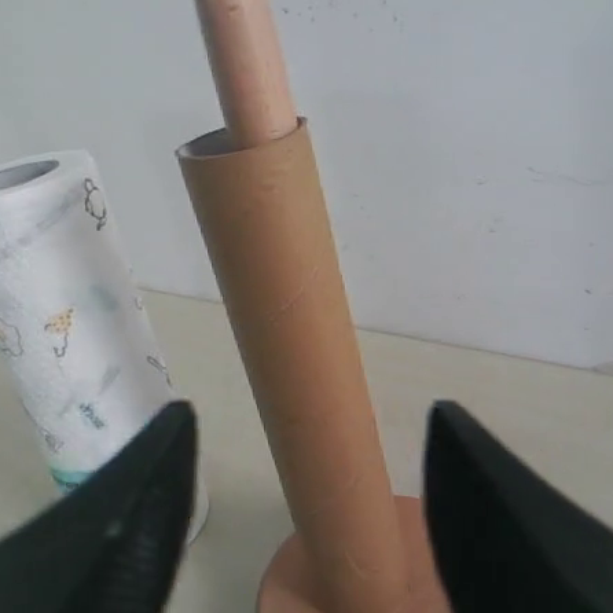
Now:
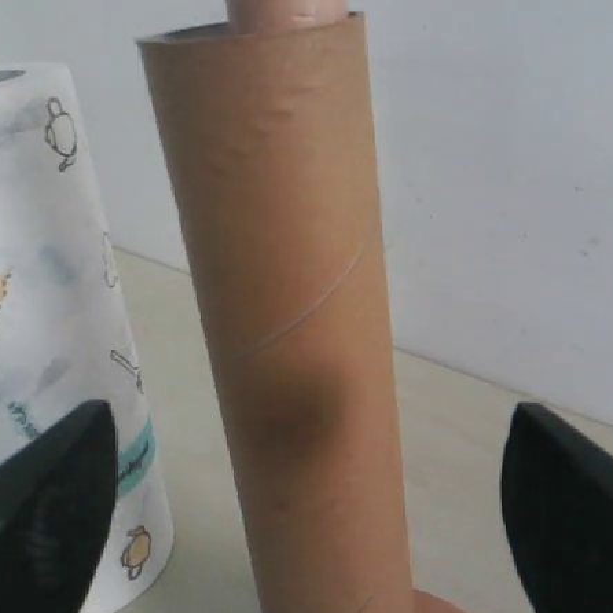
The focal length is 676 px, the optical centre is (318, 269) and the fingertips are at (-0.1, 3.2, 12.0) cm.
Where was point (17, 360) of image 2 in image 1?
[82, 372]
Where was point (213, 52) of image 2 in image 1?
[226, 162]
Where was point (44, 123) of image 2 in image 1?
[84, 197]
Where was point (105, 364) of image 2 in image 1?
[144, 367]
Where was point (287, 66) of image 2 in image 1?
[268, 161]
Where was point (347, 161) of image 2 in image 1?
[307, 206]
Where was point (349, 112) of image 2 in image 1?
[305, 179]
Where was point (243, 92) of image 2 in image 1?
[246, 179]
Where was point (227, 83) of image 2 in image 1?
[236, 175]
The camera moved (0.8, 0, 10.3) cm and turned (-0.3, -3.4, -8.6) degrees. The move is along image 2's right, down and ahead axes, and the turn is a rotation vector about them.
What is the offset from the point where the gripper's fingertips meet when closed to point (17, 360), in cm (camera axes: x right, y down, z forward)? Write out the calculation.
Match in image 1: (82, 372)
Lens distortion: small
Corrected for the turn = (82, 372) rotated by (0.3, 3.4, 8.6) degrees = (114, 334)
Disparity in x = 114 - 17 = 97 px
Pixels from centre = 114 - 318 = -204 px
Depth = (focal length * move right - pixels from centre * move ahead) / disparity = (676 * 0.8 - (-204) * 10.3) / 97 = (540.8 - (-2101.2)) / 97 = 2642 / 97 = 27.2 cm
Right of the camera = (x - centre x) * depth / focal length = (17 - 318) * 27.2 / 676 = -12.1 cm
Down from the camera = (y - centre y) * depth / focal length = (360 - 269) * 27.2 / 676 = 3.7 cm
From the fingertips = (right, down, depth) - fingertips = (-12.1, 3.7, 27.2) - (-0.1, 3.2, 12.0) = (-12.0, 0.5, 15.2) cm
Between the fingers? no
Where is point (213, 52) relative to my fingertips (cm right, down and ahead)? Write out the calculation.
Match in image 1: (226, 162)
Lens distortion: small
Corrected for the turn = (226, 162) rotated by (0.3, 3.4, 8.6) degrees = (284, 149)
Disparity in y = 149 - 52 = 97 px
Pixels from centre = 149 - 269 = -120 px
Depth = (focal length * move down - pixels from centre * move ahead) / disparity = (676 * 0 - (-120) * 10.3) / 97 = (0 - (-1236)) / 97 = 1236 / 97 = 12.7 cm
Right of the camera = (x - centre x) * depth / focal length = (213 - 318) * 12.7 / 676 = -2.0 cm
Down from the camera = (y - centre y) * depth / focal length = (52 - 269) * 12.7 / 676 = -4.1 cm
From the fingertips = (right, down, depth) - fingertips = (-2.0, -4.1, 12.7) - (-0.1, 3.2, 12.0) = (-1.9, -7.3, 0.7) cm
Between the fingers? no
